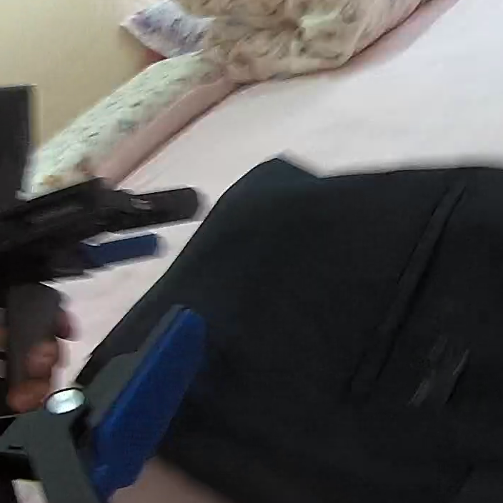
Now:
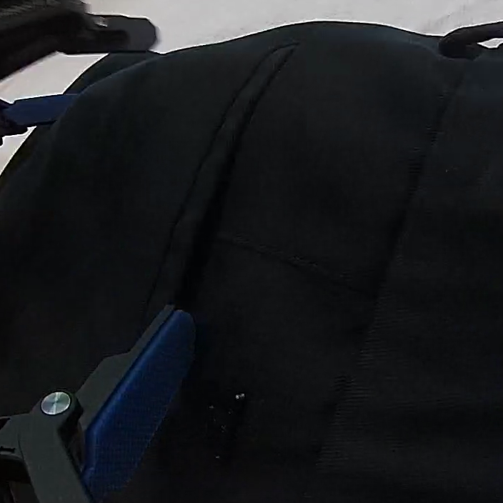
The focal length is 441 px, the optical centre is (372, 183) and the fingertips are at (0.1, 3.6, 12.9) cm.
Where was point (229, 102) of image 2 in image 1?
[421, 228]
